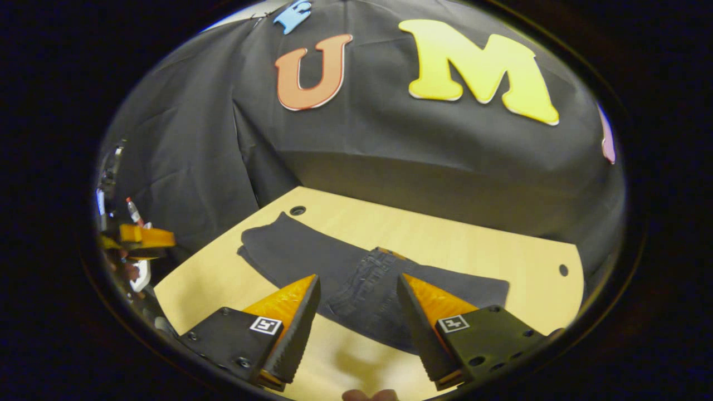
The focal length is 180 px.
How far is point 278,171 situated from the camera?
2.463ft

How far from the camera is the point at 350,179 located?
56.9 centimetres

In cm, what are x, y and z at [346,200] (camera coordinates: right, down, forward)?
(-3.8, -1.6, 61.6)

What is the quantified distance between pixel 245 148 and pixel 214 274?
2.227 feet

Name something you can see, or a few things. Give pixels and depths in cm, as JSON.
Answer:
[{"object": "jeans", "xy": [356, 278], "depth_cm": 26.7}]

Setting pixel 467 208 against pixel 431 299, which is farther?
pixel 467 208

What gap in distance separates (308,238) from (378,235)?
17.4 centimetres

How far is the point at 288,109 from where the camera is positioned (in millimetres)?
531

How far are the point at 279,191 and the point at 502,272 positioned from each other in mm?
917

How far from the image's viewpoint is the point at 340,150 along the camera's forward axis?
1.683 ft

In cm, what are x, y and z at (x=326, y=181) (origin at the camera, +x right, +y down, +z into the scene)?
(-11.5, -9.8, 63.8)

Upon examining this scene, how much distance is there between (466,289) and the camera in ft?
0.71

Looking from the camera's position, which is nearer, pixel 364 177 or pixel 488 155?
pixel 488 155

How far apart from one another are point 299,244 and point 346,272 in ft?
0.50

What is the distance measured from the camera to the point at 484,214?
40.3 centimetres

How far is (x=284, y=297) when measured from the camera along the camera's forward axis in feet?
0.32

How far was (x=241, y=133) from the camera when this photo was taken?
2.203ft

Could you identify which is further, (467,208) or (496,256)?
(467,208)
